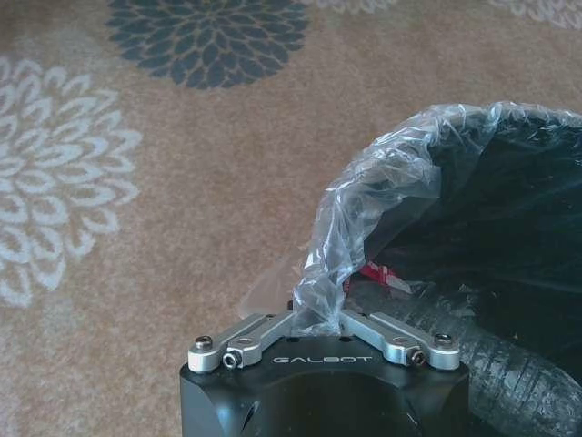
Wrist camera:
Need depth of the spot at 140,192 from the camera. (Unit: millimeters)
Close to 520 millimeters.
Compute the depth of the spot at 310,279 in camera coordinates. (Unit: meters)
Estimated at 0.152 meters.
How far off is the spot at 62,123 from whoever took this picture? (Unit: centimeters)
The spot at 62,123 sits about 55.5 centimeters away.
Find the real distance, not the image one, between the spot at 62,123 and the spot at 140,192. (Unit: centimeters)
Around 18.1 centimeters, point to point.
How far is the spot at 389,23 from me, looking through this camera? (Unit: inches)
Looks like 28.7 inches.
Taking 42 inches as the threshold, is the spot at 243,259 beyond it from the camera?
Nope.
